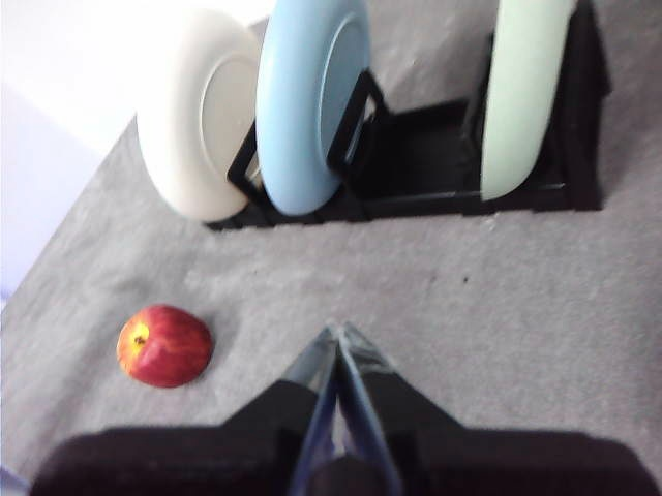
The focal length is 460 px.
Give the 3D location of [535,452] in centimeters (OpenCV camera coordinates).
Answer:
(2.3, 2.4, 5.5)

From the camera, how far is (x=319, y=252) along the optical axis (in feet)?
1.405

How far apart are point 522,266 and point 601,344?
2.74 inches

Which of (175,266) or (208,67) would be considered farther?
(175,266)

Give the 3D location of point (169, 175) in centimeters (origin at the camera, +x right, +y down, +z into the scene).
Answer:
(-14.4, -6.1, 39.5)

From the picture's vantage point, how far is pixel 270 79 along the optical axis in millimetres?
283

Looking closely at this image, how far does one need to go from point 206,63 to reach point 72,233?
0.538 m

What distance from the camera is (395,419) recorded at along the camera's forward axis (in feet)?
0.269

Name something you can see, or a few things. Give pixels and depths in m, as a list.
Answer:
- plate rack [434,155]: 0.407 m
- apple [164,345]: 0.389 m

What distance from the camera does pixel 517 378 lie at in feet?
0.901

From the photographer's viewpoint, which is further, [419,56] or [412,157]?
[419,56]

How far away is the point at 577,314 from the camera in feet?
0.905

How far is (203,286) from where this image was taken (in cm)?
49.9

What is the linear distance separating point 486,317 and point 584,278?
6.3 centimetres

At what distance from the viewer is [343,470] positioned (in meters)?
0.070

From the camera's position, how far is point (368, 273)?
380 millimetres

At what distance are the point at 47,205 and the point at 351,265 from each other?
1293mm

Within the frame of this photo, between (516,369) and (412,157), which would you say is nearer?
(516,369)
